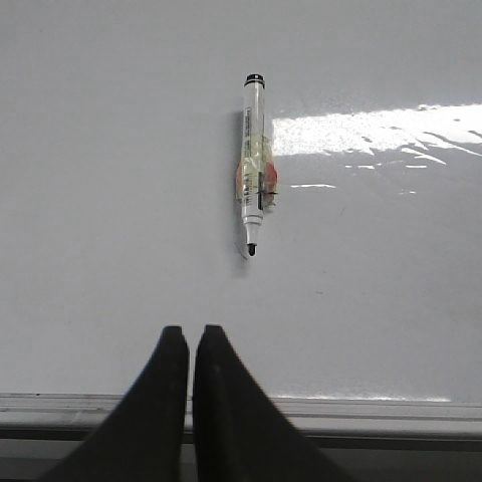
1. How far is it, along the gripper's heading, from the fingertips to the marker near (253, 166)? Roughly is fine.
About 24 centimetres, forward only.
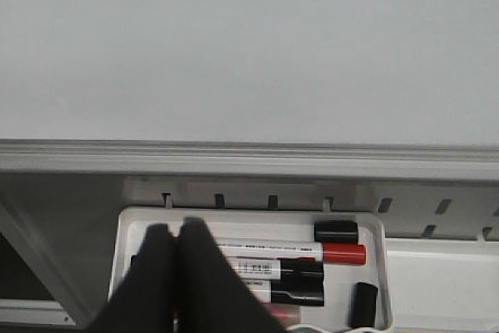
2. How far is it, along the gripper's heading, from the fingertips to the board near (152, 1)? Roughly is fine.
About 18 centimetres, forward only.
